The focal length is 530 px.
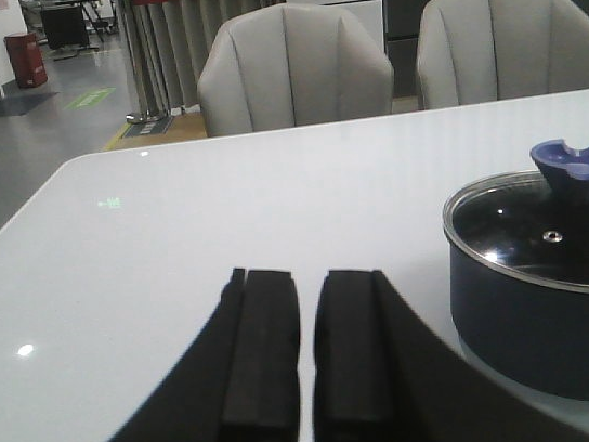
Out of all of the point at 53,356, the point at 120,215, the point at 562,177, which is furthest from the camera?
the point at 120,215

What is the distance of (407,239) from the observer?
1.737ft

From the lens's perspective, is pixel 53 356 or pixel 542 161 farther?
pixel 53 356

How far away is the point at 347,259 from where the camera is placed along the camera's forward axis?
0.513 metres

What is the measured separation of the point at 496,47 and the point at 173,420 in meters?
1.403

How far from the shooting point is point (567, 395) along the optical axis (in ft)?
1.088

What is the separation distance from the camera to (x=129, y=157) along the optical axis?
84.0 centimetres

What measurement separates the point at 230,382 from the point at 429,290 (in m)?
0.387

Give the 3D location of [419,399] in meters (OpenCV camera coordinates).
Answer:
(0.017, 0.025, 0.076)

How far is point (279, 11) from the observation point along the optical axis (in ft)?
4.273

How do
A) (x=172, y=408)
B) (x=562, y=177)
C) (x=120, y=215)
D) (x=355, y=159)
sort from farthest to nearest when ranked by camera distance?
(x=355, y=159), (x=120, y=215), (x=562, y=177), (x=172, y=408)

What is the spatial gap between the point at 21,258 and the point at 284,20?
0.945 m

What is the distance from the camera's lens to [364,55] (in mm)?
1239

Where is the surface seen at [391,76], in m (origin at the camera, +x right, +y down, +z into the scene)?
(0.228, -0.340, 1.224)

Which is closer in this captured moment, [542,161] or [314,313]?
[542,161]

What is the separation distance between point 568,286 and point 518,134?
0.518 meters

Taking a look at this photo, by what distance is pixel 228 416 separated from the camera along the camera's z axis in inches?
3.04

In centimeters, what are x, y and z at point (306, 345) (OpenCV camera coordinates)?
(1.0, 9.3, 40.9)

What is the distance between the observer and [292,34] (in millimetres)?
1301

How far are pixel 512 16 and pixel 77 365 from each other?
1.256m

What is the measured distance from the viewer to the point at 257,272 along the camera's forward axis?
0.112 m

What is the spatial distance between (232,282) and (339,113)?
4.083 feet

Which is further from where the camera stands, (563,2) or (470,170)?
(563,2)
